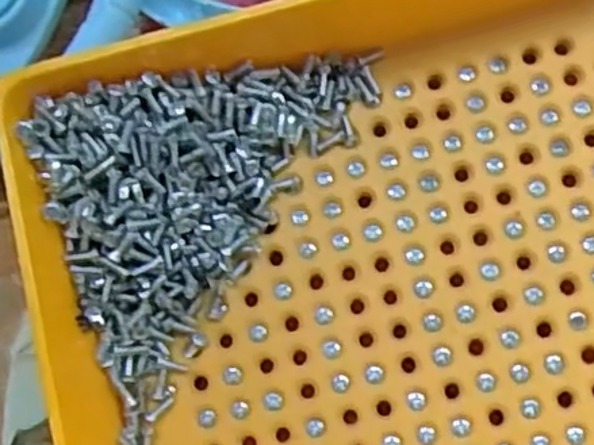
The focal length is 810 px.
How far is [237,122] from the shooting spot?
0.543 ft

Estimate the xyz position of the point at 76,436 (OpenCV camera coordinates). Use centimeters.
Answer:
(-3.8, 3.7, 14.5)

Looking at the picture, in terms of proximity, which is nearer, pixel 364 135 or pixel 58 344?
pixel 58 344

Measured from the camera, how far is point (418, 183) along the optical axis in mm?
168

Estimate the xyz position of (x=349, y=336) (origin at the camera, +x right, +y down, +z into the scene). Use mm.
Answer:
(11, 23, 165)

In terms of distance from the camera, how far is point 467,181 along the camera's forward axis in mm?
167

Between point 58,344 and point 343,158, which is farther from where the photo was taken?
point 343,158

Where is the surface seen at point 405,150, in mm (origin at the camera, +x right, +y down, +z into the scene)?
(23, -15, 170)

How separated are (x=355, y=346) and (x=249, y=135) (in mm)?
48

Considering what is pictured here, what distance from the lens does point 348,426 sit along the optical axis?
16.2 cm

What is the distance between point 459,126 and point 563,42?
29 mm

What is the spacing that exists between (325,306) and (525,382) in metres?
0.043

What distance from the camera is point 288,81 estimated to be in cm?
16.9

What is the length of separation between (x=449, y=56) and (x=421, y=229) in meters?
0.038

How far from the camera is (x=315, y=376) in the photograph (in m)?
0.164

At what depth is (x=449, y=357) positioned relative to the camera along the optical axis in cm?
16.1

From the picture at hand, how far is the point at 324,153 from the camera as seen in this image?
0.172m

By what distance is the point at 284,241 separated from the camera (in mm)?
170

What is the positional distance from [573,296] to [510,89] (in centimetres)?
4.5
